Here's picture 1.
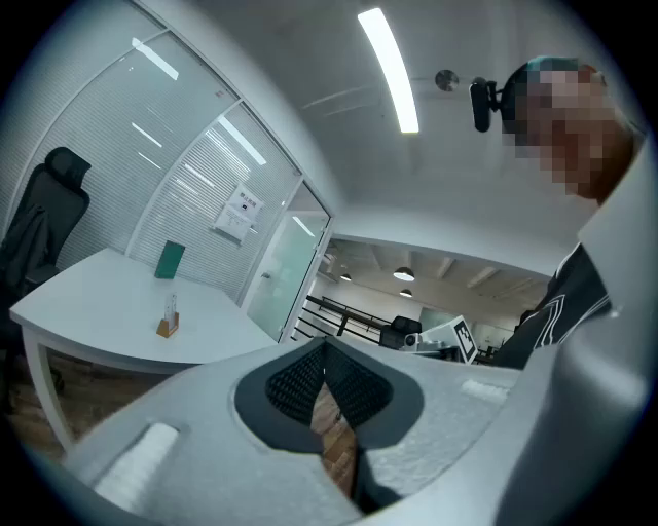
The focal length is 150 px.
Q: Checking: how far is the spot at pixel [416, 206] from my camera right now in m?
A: 2.21 metres.
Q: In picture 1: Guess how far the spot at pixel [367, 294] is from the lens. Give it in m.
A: 6.50 metres.
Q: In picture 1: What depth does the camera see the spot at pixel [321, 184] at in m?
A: 2.23 metres.
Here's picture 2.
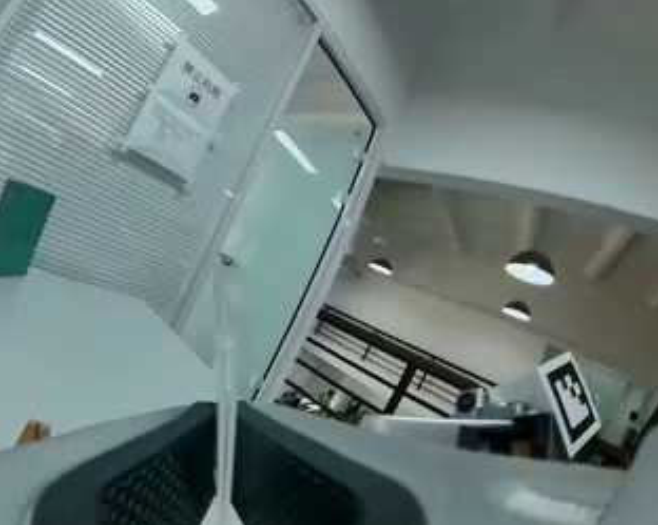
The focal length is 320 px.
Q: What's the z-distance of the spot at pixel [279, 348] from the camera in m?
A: 2.11 metres.
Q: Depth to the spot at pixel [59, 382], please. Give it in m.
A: 0.38 metres.
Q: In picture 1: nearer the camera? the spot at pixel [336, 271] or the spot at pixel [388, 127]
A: The spot at pixel [388, 127].
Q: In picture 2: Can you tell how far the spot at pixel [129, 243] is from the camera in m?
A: 1.03 metres.
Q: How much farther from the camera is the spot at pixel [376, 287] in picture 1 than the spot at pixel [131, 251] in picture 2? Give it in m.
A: 5.30 metres.
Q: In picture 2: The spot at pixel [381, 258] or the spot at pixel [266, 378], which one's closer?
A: The spot at pixel [266, 378].
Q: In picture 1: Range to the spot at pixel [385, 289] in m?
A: 6.21 metres.
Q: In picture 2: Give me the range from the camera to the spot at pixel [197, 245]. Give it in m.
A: 1.30 metres.
